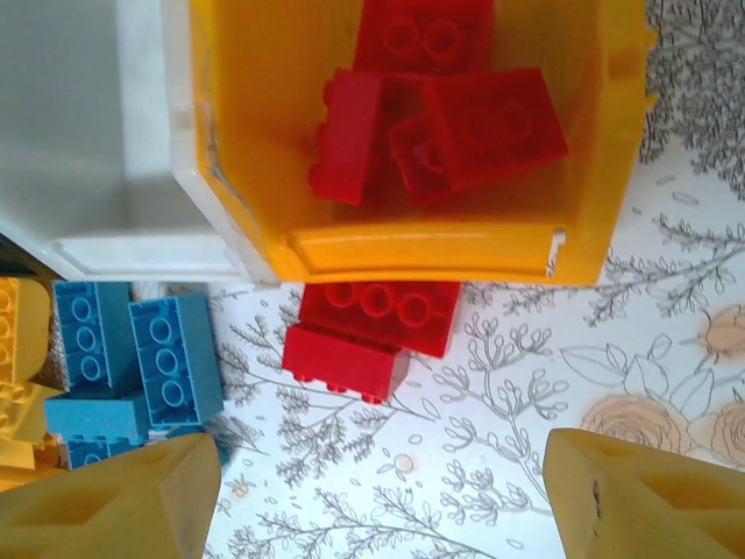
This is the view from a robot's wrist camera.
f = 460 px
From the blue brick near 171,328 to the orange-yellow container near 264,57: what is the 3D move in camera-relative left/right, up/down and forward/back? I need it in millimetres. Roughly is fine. Right by 60 mm / up by 103 mm / back by 60 mm.
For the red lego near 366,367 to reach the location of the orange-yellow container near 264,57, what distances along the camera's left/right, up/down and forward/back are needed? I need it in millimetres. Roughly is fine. Left by 35 mm / up by 113 mm / back by 20 mm.
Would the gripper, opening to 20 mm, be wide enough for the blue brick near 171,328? Nope.
